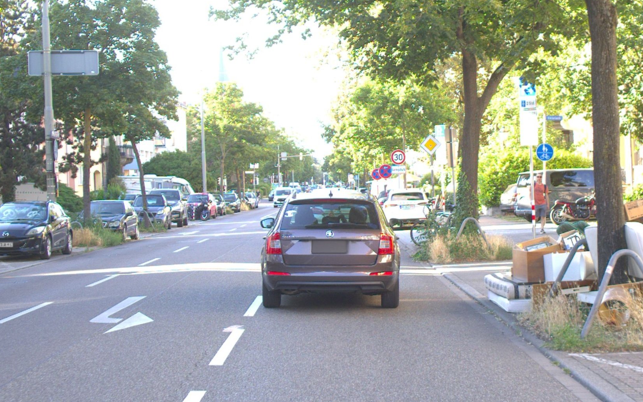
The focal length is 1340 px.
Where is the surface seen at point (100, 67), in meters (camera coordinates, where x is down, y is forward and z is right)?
(-3.72, 37.74, -6.21)

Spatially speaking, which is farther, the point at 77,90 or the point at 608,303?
the point at 77,90

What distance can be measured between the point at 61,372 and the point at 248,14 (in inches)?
819

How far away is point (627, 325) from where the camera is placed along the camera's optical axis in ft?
41.1

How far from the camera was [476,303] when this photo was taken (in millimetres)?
17933

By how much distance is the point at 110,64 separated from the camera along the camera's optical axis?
124ft

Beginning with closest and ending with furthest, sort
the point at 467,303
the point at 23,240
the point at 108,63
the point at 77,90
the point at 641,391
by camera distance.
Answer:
the point at 641,391 < the point at 467,303 < the point at 23,240 < the point at 108,63 < the point at 77,90

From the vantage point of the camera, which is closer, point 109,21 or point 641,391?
point 641,391

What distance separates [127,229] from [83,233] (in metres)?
2.29

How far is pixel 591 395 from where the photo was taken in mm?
10011

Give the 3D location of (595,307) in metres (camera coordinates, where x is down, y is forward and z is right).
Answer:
(1.07, 13.47, 2.76)

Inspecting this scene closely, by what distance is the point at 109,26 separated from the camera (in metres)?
42.7

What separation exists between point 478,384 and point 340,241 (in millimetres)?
5285

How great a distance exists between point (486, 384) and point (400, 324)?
15.1 feet

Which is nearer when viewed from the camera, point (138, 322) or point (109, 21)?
point (138, 322)

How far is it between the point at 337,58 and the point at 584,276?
64606mm

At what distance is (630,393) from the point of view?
985 centimetres

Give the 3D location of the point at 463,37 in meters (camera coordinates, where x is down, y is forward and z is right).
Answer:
(-3.21, 26.53, 2.82)

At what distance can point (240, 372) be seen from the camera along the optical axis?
37.0ft

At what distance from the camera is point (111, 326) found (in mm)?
15015

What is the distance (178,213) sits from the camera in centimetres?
5835

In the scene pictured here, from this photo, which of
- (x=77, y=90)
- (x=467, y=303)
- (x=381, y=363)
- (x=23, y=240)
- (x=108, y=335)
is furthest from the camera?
(x=77, y=90)

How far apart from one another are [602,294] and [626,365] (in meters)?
3.37
